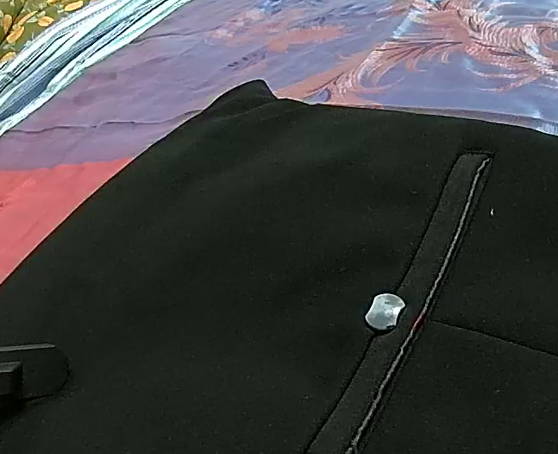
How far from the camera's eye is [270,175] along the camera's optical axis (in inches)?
8.19

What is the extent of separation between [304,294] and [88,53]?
29.79 inches

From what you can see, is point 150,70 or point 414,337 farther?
point 150,70

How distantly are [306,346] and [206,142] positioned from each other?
0.142m

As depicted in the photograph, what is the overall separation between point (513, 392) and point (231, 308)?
9.1 centimetres

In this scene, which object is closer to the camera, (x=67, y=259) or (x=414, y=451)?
(x=414, y=451)

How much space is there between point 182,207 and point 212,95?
0.279 metres

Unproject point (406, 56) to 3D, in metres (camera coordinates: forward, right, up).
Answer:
(0.429, 0.101, 0.149)

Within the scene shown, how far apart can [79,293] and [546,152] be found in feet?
0.590

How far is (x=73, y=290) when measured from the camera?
8.14 inches

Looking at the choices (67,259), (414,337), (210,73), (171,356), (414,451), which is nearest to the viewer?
(414,451)

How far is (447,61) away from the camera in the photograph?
0.400 metres

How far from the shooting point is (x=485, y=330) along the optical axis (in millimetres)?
127

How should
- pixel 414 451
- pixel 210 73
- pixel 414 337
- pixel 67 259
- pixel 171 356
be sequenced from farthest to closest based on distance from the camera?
pixel 210 73
pixel 67 259
pixel 171 356
pixel 414 337
pixel 414 451

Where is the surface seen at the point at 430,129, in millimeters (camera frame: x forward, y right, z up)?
(189, 54, 37)

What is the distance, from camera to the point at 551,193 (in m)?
0.148

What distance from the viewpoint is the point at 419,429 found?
0.114 metres

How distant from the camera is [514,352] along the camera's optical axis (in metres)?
0.120

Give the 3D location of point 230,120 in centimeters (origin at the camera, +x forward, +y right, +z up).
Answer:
(27.2, -2.6, 5.5)

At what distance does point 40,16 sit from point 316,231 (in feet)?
2.944

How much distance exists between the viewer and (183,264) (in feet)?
0.628

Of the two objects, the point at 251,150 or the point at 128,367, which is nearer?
the point at 128,367

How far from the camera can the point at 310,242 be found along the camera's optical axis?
0.565ft
